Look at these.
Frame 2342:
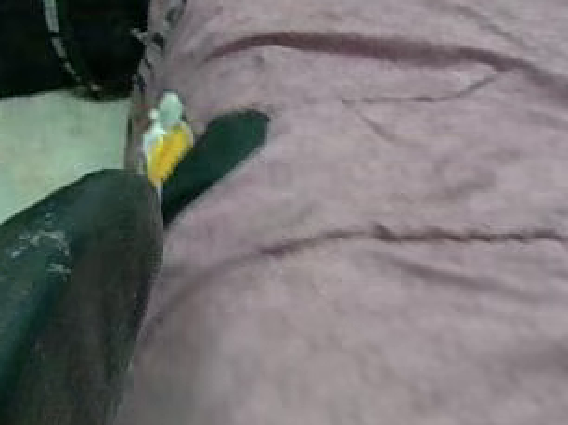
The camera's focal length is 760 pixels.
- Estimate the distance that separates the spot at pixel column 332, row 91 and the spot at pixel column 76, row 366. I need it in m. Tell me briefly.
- It comes to 0.415 meters.
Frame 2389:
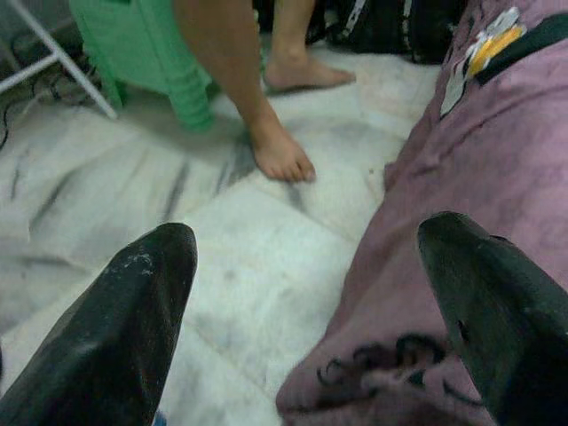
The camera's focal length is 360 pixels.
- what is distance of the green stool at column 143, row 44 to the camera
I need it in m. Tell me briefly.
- Its depth is about 0.764 meters.
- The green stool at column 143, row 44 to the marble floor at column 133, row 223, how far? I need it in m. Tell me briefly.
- The distance is about 0.383 meters.
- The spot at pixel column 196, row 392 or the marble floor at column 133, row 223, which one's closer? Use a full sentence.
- The spot at pixel column 196, row 392 is the nearer one.
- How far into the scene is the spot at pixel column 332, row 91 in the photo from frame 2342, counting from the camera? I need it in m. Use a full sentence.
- The spot at pixel column 332, row 91 in the photo from frame 2342 sits about 0.477 meters away.
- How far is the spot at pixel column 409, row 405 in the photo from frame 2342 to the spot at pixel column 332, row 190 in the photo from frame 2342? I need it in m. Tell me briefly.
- Approximately 0.132 meters.
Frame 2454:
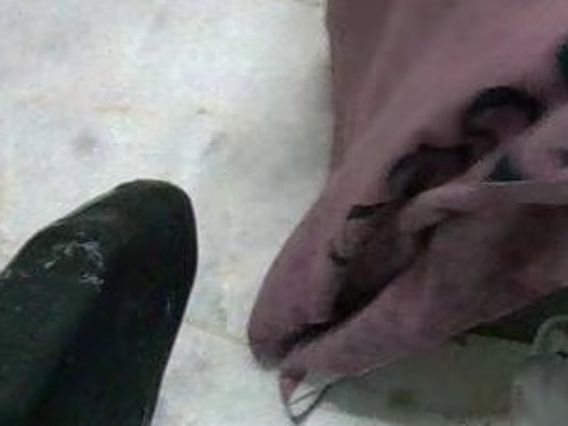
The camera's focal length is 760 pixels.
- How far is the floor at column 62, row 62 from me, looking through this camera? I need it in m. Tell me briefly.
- 0.689 meters from the camera.
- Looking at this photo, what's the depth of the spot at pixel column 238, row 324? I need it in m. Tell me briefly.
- It's roughly 0.585 meters from the lens.
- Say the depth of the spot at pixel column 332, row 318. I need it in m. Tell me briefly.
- Depth: 0.412 meters.
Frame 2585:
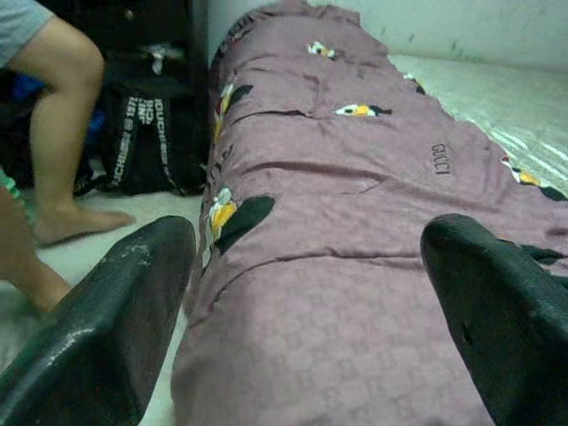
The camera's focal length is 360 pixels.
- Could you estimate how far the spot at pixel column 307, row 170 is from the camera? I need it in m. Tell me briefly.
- About 0.536 meters from the camera.
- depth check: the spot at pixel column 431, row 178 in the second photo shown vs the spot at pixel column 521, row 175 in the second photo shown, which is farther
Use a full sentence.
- I'd go with the spot at pixel column 431, row 178 in the second photo shown.
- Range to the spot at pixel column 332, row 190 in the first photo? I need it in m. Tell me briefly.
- The depth is 0.399 meters.
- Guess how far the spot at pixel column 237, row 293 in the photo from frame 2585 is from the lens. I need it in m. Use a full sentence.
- The camera is 0.365 meters from the spot at pixel column 237, row 293 in the photo from frame 2585.
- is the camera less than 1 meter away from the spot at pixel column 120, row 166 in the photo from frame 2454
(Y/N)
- Y.
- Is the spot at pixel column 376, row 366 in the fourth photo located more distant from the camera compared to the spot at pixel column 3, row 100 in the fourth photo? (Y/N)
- N.
